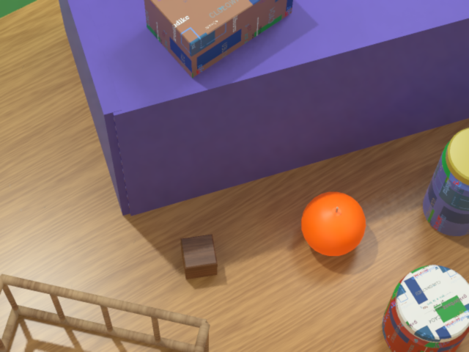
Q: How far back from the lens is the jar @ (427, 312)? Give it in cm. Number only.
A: 110.8
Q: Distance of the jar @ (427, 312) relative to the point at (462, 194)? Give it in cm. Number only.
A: 13.4
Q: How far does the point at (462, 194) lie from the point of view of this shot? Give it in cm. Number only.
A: 114.9
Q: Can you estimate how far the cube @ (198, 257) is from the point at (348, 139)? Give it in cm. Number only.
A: 22.8
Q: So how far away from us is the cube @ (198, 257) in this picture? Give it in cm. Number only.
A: 119.3
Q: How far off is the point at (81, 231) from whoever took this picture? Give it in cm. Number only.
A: 124.3
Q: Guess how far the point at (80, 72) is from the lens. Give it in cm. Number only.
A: 126.7
